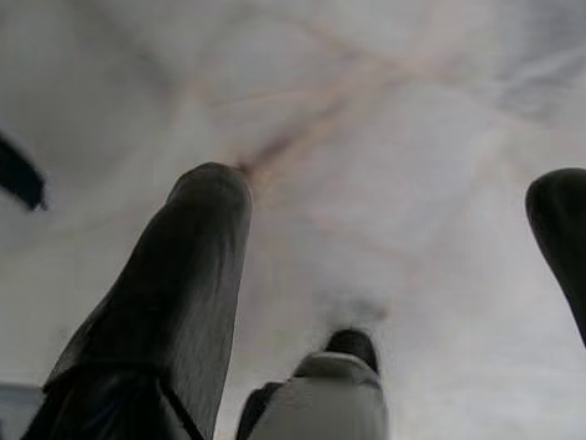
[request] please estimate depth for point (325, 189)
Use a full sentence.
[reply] From the viewpoint of this photo, point (325, 189) is 644 millimetres away.
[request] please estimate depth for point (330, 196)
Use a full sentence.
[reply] From the viewpoint of this photo, point (330, 196) is 643 millimetres away.
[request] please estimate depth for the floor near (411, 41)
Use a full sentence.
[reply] From the viewpoint of this photo, the floor near (411, 41) is 648 millimetres away.
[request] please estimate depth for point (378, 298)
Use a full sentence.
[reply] From the viewpoint of this photo, point (378, 298) is 631 millimetres away.
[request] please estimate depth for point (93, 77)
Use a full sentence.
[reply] From the viewpoint of this photo, point (93, 77) is 827 millimetres away.
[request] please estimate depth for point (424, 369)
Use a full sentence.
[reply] From the viewpoint of this photo, point (424, 369) is 622 millimetres away.
